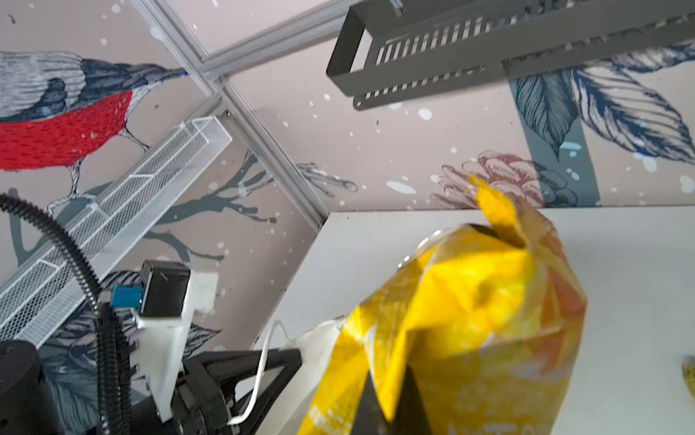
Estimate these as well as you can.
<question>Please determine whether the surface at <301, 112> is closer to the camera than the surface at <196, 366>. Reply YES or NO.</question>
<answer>NO</answer>
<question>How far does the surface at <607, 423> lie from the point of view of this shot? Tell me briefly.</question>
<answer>From the lens, the surface at <607, 423> is about 42.8 cm away.</answer>
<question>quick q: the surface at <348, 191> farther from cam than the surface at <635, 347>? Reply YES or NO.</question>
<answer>YES</answer>
